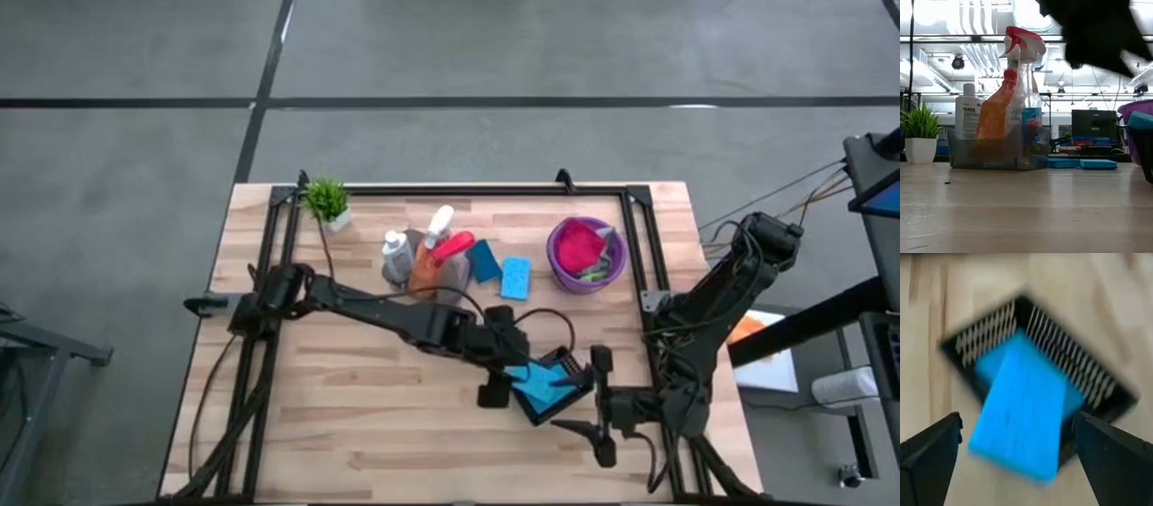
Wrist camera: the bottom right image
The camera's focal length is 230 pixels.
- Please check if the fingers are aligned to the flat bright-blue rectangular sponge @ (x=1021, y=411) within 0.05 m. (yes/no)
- yes
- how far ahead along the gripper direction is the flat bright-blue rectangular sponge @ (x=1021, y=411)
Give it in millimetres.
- around 56 mm
